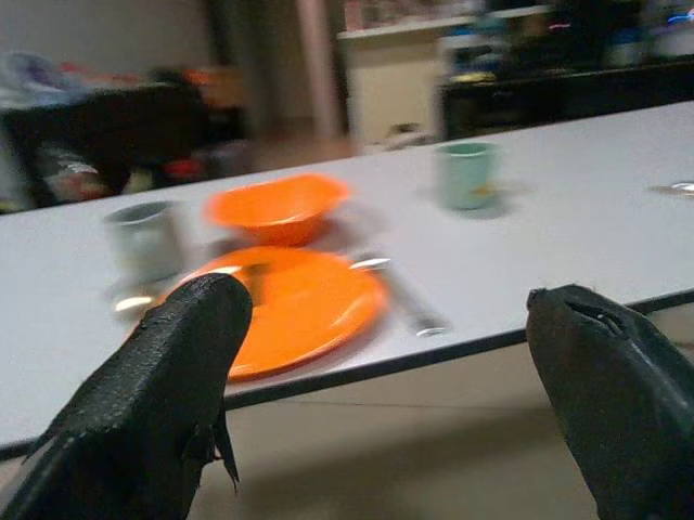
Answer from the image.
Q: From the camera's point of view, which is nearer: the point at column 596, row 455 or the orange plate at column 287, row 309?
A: the point at column 596, row 455
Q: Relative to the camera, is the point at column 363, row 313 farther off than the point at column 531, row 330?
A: yes
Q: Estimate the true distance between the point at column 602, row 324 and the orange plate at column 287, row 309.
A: 365mm
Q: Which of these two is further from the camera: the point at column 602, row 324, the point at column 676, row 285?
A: the point at column 676, row 285
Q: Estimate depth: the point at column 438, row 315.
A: 380mm
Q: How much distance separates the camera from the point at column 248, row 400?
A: 342mm
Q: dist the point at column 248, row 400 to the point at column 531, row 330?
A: 284mm
